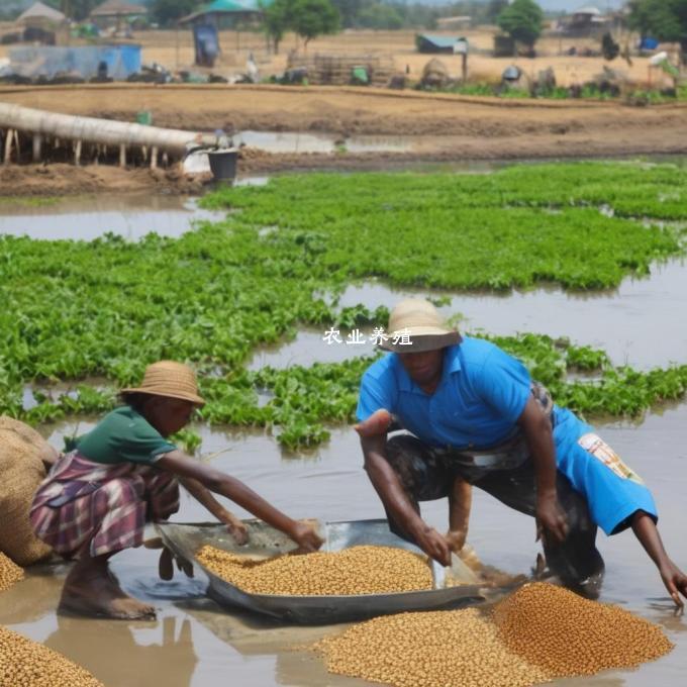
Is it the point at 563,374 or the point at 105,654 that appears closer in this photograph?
the point at 105,654

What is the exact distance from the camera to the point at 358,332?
11.0 meters

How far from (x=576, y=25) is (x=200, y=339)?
2775 inches

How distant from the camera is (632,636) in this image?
4.90 m

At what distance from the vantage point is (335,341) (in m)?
10.6

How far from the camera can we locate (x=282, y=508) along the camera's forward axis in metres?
6.85

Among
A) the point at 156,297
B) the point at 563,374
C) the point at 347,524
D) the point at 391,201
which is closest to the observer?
the point at 347,524

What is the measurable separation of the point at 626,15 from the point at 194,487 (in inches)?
2527

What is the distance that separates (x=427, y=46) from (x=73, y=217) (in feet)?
143

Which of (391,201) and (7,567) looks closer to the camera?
(7,567)

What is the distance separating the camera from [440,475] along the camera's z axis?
5.71m

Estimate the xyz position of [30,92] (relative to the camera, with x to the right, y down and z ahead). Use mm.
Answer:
(-9900, -7949, 40969)

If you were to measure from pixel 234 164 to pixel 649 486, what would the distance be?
65.5ft

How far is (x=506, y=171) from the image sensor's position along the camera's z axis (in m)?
26.0

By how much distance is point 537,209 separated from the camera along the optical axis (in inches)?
758

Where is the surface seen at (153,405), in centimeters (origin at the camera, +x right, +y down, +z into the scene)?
(-79, 26, 537)

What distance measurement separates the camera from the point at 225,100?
40.6 m

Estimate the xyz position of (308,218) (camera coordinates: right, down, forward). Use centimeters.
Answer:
(-49, -177, 1833)

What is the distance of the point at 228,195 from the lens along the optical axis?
22.3 metres

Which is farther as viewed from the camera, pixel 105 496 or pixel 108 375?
pixel 108 375

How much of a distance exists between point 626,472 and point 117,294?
756cm

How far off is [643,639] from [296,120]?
115 ft

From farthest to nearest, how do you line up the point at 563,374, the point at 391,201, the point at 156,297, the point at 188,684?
1. the point at 391,201
2. the point at 156,297
3. the point at 563,374
4. the point at 188,684
